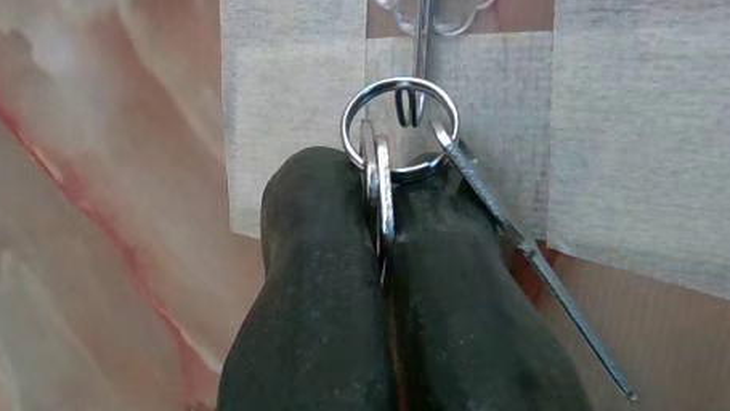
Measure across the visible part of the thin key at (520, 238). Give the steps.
Physical size ≈ 5.5 cm
Edges: (434, 122), (637, 397)
Apparent size = √((637 - 434)² + (397 - 122)²) = 342 px
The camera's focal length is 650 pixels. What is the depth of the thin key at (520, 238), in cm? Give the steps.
Depth = focal length · physical size / apparent size = 650 · 5.5 / 342 = 10.5 cm
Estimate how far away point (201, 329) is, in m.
0.157
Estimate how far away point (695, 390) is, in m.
0.099
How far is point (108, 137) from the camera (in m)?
0.157
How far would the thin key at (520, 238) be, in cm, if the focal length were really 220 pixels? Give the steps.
Depth = focal length · physical size / apparent size = 220 · 5.5 / 342 = 3.5 cm
